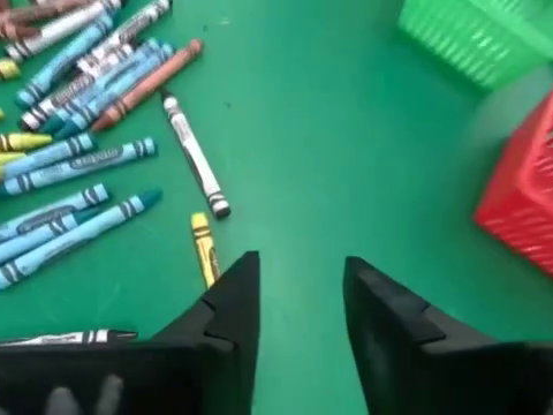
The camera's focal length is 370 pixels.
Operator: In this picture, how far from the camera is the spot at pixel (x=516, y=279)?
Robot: The camera is 22.7 centimetres from the spot at pixel (x=516, y=279).
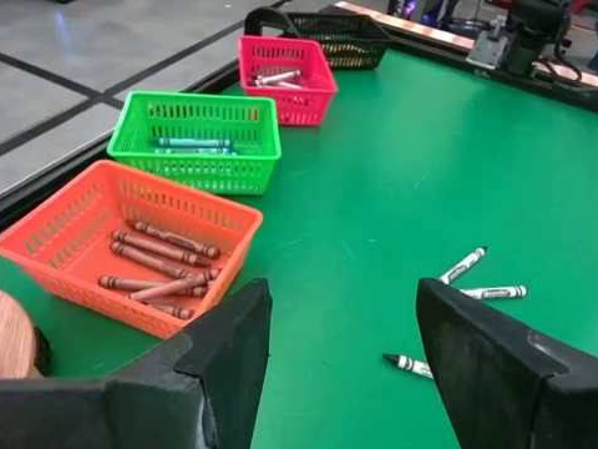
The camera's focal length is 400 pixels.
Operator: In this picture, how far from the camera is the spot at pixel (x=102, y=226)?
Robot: The camera is 37.8 centimetres from the spot at pixel (x=102, y=226).
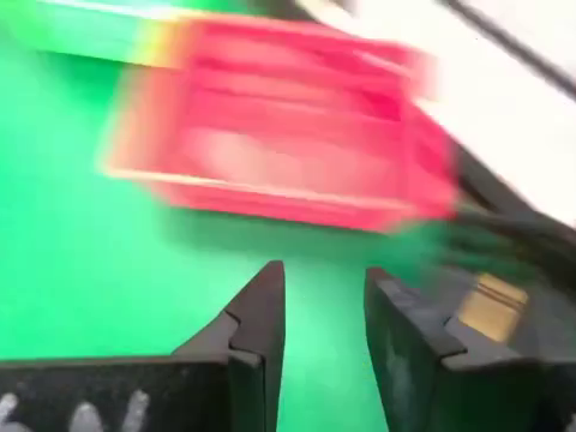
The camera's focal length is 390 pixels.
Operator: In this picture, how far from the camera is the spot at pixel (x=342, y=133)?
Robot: The camera is 26.8 centimetres from the spot at pixel (x=342, y=133).
